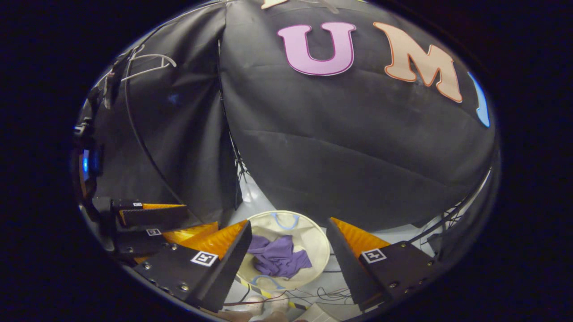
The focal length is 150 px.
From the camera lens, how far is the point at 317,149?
22.63 inches

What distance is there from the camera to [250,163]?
79.2 cm

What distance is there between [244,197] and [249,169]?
0.39m

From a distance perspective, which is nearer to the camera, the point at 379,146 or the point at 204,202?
the point at 379,146

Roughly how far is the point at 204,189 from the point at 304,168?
55.3 centimetres

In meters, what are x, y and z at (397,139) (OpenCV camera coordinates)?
(0.390, -0.102, 0.388)

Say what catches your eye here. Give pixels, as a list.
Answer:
- garment (279, 257)

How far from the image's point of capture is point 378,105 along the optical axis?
1.194ft

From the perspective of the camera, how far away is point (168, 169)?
18.43 inches

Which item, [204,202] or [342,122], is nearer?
[342,122]

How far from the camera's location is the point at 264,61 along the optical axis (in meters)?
0.42

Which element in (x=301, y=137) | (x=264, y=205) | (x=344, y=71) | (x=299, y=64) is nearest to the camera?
(x=344, y=71)

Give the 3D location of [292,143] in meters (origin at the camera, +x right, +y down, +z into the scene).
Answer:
(0.019, -0.104, 0.604)

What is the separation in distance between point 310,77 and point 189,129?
0.55 m

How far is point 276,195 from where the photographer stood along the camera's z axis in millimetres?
876

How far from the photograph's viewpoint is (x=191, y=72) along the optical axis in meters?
0.38

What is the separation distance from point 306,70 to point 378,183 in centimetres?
59.1

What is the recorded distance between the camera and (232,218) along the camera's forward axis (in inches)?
38.50
